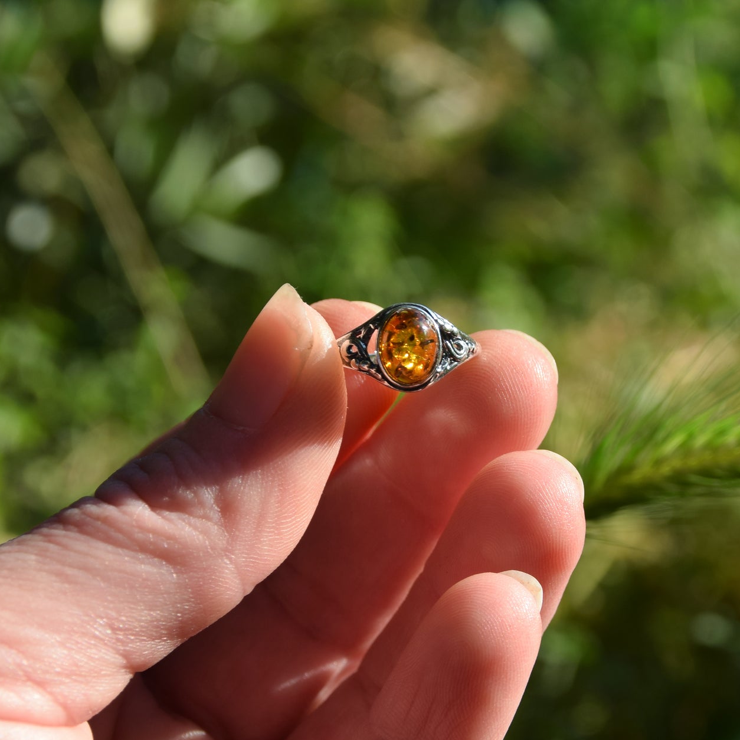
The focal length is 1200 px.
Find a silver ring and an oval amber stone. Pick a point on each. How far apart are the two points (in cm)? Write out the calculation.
Silver ring: pixel (407, 347), depth ≈ 14.9 cm
Oval amber stone: pixel (408, 347), depth ≈ 14.9 cm
Gap across the image ≈ 0.0 cm
Depth gap = 14.9 - 14.9 = 0.0 cm
Total distance = √(gap across the image² + depth gap²) = √(0.0² + 0.0²) = 0.0 cm
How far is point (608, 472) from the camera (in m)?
0.15
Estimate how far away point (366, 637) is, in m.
0.17
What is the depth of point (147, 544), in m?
0.14
